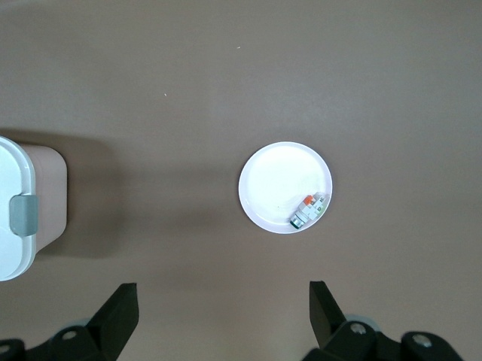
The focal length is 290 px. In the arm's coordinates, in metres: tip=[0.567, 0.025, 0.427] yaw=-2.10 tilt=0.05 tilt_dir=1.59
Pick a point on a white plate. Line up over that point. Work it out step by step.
White plate: pixel (274, 180)
Going straight down, the gripper lands at: (244, 181)
Error right in the image ≈ 0.061 m
Error up in the image ≈ -0.001 m
Image right, in the arm's axes = (cos(yaw), sin(yaw)) = (cos(-2.10), sin(-2.10)) = (-0.505, -0.863)
Image up, in the arm's axes = (-sin(yaw), cos(yaw)) = (0.863, -0.505)
Move = error right × image right + error up × image up = 0.061 × (-0.505, -0.863) + (-0.001) × (0.863, -0.505) = (-0.032, -0.052) m
Target = tip + move = (0.567, 0.025) + (-0.032, -0.052) = (0.535, -0.027) m
Length of the move = √((-0.032)² + (-0.052)²) = 0.061 m
Lined up before moving (within 0.02 m)? 0.061 ≥ 0.02, so no
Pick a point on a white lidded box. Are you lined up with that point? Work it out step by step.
White lidded box: pixel (15, 173)
Going straight down, the gripper lands at: (244, 181)
Error right in the image ≈ -0.344 m
Error up in the image ≈ 0.036 m
Image right, in the arm's axes = (cos(yaw), sin(yaw)) = (cos(-2.10), sin(-2.10)) = (-0.505, -0.863)
Image up, in the arm's axes = (-sin(yaw), cos(yaw)) = (0.863, -0.505)
Move = error right × image right + error up × image up = -0.344 × (-0.505, -0.863) + 0.036 × (0.863, -0.505) = (0.205, 0.279) m
Target = tip + move = (0.567, 0.025) + (0.205, 0.279) = (0.772, 0.304) m
Length of the move = √(0.205² + 0.279²) = 0.346 m
Lined up (within 0.02 m)? 0.346 ≥ 0.02, so no
